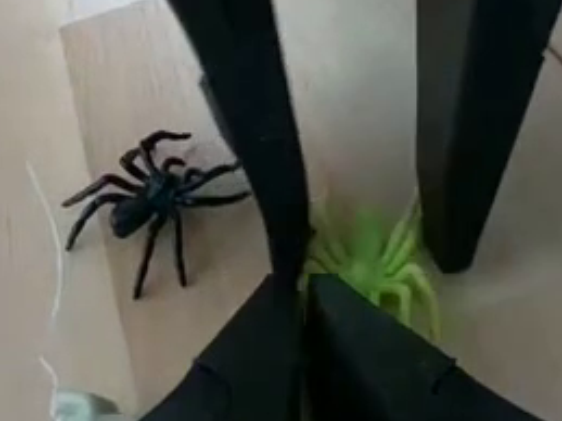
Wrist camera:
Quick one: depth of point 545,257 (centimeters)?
11.4cm, roughly.
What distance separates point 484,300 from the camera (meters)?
Looks like 0.111m.
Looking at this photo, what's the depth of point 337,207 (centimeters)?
Maybe 12.4cm.
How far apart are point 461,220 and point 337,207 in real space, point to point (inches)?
Somewhere around 0.9in.
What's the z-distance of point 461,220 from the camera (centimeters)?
It's about 10.8cm away.
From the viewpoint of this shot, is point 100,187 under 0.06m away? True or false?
false
